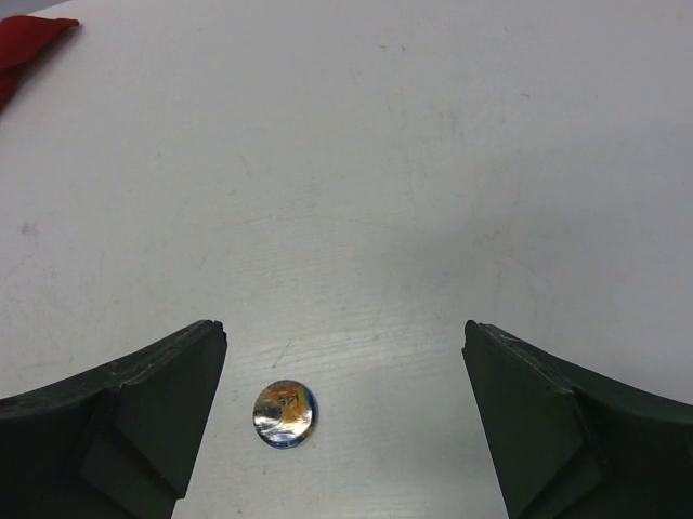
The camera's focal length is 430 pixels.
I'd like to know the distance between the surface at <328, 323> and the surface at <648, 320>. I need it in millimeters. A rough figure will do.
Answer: 197 mm.
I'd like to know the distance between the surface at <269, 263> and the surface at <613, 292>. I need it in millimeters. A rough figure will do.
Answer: 229 mm.
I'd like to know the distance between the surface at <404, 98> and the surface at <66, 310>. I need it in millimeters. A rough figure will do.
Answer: 322 mm.
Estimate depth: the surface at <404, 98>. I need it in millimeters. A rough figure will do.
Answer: 326 mm.
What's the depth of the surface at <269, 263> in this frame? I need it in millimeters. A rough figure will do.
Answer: 317 mm.
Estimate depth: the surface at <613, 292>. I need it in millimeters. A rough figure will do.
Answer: 260 mm.
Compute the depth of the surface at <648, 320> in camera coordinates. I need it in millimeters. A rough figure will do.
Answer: 252 mm.
